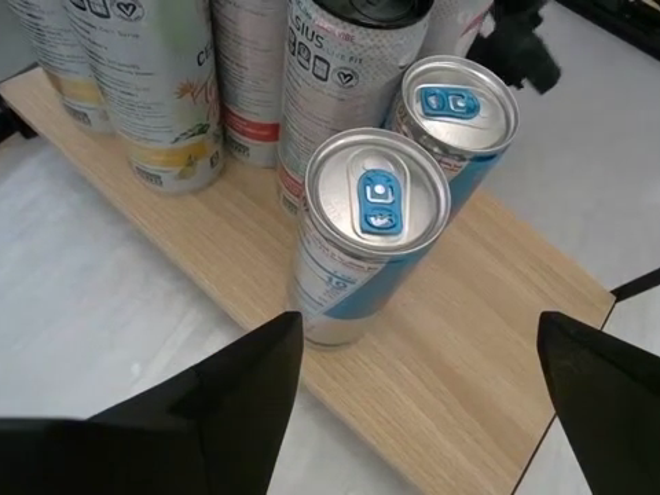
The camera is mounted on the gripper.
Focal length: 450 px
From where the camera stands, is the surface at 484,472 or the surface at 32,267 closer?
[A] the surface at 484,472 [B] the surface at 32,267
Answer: A
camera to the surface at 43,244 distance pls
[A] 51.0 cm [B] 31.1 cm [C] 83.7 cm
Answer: B
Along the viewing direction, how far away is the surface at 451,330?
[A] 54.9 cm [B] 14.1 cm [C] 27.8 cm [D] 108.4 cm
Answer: C
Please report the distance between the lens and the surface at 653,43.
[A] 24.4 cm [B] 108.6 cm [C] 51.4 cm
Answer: C
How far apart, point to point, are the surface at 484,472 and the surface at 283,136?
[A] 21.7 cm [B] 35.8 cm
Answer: A
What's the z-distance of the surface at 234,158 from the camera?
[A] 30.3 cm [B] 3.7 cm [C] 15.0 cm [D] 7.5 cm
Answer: A
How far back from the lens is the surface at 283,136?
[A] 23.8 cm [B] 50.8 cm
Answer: A
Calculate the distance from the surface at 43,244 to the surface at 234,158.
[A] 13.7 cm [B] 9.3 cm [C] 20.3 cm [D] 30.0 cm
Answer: A
